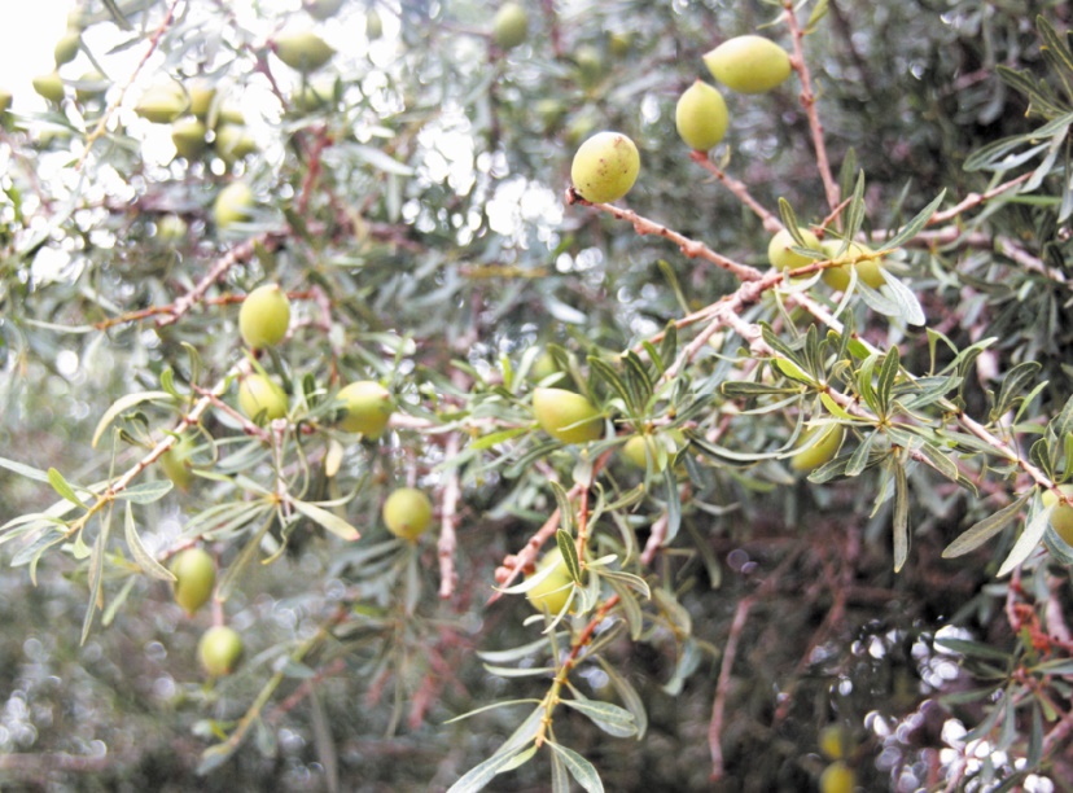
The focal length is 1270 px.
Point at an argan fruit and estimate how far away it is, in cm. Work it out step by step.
Pixel: (749, 64)
Edges: (704, 61), (789, 66)
Span in the image = sqrt((789 - 704)^2 + (66 - 61)^2) = 85 px
Real span ≈ 3.1 cm
Distance from the camera = focal length * real span / span in the image = 1270 * 3.1 / 85 = 46.3 cm
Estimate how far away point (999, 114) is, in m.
0.594
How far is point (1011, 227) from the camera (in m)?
0.481
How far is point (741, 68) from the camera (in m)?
0.460
